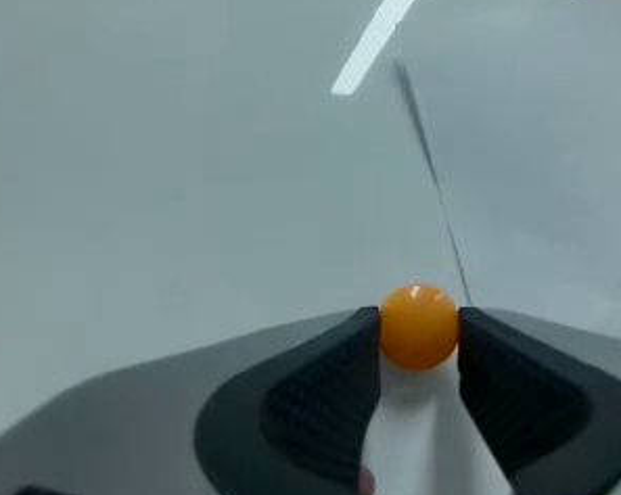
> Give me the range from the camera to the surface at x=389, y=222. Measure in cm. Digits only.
13.1
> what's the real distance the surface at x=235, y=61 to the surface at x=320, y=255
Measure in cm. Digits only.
11.1
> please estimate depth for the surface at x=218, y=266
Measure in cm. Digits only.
13.4
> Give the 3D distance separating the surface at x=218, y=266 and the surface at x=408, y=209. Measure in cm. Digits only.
8.1
